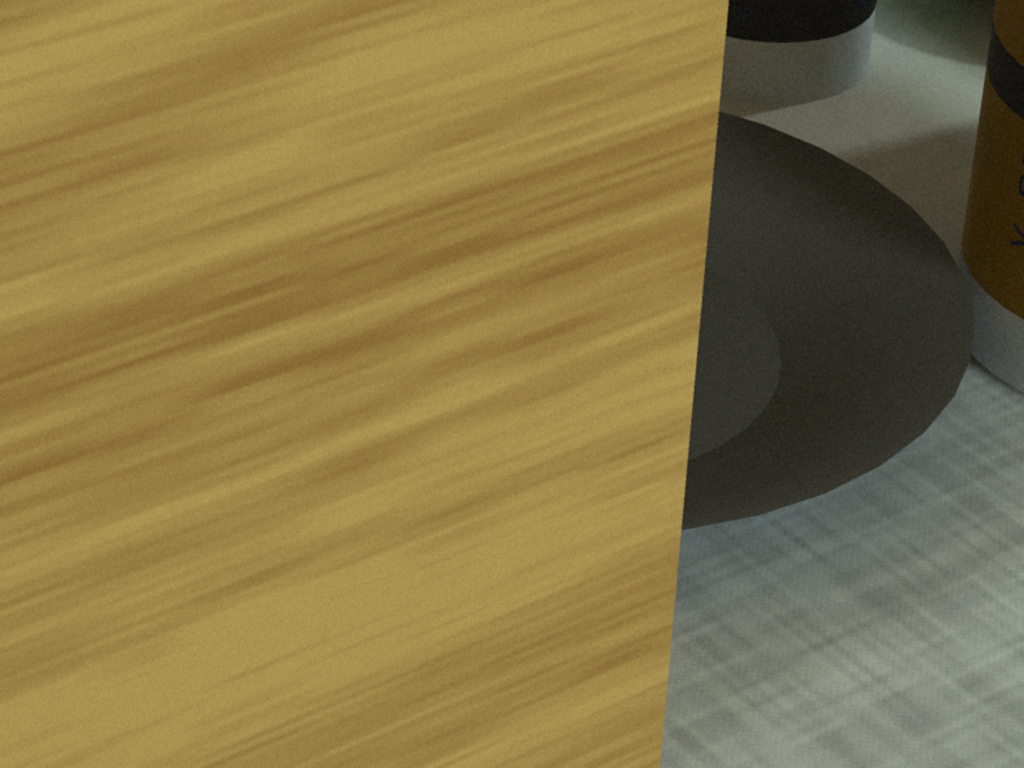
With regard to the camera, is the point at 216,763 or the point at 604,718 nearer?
the point at 216,763

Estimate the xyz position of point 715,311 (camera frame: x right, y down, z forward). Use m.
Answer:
(0.039, -0.014, 0.610)

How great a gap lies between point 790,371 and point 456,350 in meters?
0.246

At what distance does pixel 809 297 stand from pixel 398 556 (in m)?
0.258

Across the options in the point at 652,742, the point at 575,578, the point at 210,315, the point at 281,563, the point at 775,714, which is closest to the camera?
the point at 210,315

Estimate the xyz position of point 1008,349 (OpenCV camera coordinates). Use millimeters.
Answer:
(93, -6, 598)

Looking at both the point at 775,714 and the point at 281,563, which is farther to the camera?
the point at 775,714

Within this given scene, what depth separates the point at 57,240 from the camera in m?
0.310

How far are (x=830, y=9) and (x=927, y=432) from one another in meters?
0.128

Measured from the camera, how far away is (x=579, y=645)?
39.0 centimetres

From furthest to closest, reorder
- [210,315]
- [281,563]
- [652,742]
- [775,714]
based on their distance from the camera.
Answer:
[775,714] > [652,742] > [281,563] > [210,315]

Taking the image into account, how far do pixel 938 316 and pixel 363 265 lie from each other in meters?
0.269

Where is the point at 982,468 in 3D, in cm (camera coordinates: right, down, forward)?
(8.5, 1.5, 57.9)

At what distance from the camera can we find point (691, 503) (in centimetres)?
53.9

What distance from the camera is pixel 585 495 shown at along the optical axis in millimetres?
377

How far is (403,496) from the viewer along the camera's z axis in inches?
14.10

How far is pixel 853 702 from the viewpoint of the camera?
52.1 cm

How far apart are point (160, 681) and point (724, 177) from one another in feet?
1.010

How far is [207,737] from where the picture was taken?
14.07 inches

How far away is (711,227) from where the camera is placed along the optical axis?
2.064 ft

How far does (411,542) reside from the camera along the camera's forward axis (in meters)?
0.363

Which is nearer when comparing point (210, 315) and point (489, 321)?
point (210, 315)
